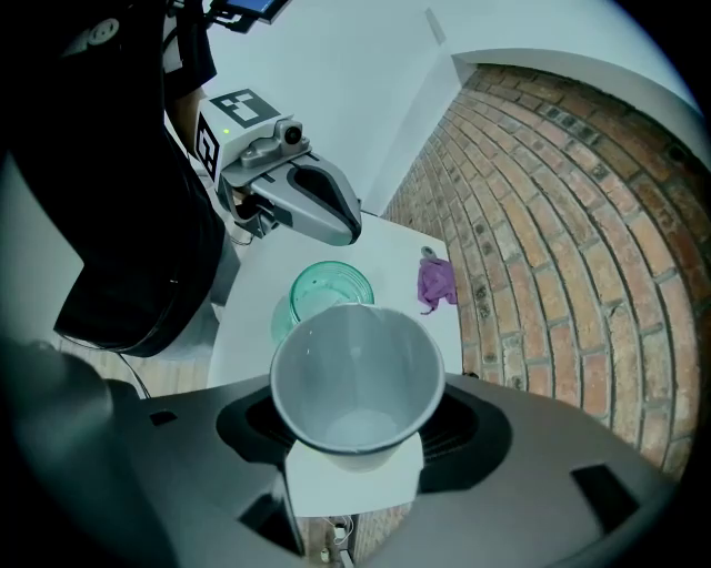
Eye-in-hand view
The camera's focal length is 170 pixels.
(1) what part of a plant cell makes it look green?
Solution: the chloroplasts
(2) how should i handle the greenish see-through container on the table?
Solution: gently, it could be breakable
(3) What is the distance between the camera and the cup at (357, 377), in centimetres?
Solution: 10.2
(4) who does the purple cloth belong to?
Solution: i can't tell who owns it from a photo.
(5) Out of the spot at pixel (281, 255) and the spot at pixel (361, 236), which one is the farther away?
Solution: spot at pixel (361, 236)
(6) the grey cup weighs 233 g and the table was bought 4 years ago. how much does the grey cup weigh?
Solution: 233 g
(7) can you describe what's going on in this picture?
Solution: a gripper is holding an empty light grey cup above a white table. a greenish see-through container and a crumpled purple cloth are on the table, with a brick wall to the right. another robot arm with black and white markers on it reaches in from the upper left.
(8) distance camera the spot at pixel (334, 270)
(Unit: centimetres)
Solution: 13.8
